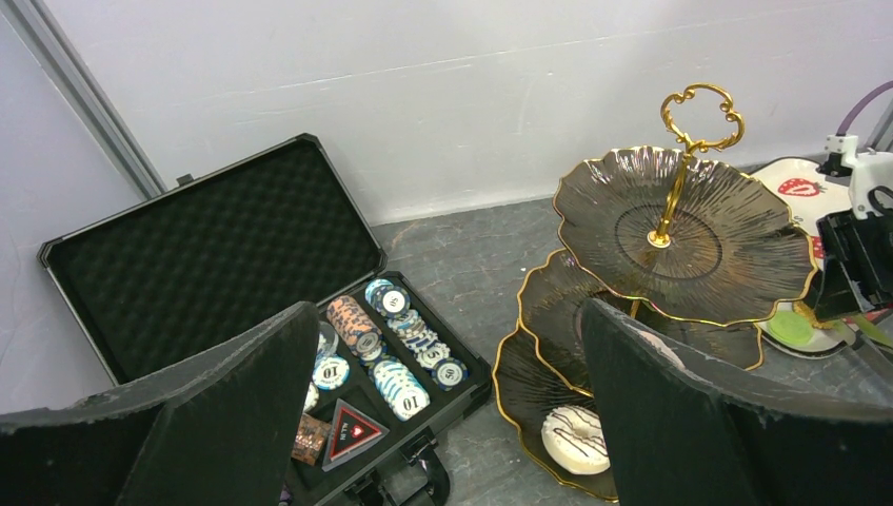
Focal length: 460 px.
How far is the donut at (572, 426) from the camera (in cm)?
40.7
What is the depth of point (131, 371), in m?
0.505
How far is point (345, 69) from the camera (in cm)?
61.0
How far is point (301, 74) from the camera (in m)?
0.607
